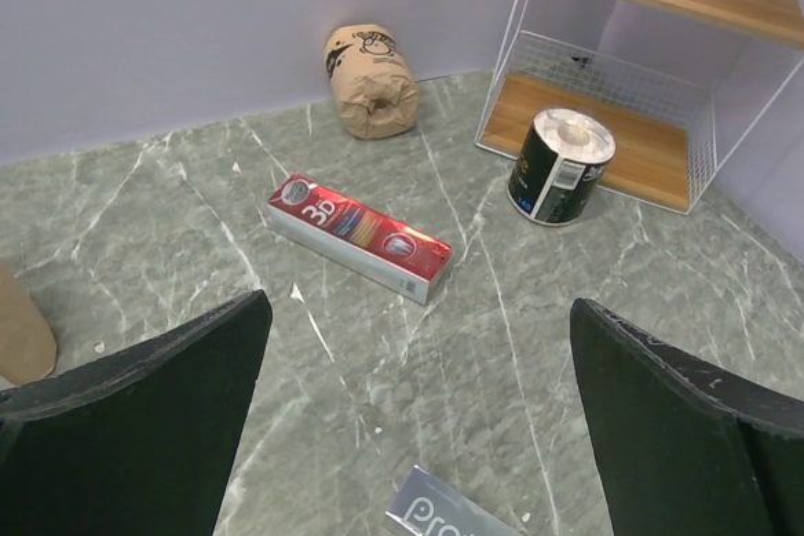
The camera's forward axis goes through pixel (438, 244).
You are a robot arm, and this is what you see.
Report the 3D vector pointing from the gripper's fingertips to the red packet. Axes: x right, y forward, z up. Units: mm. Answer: (-77, 402, 23)
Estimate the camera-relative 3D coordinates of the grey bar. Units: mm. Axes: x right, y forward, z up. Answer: (17, 392, -210)
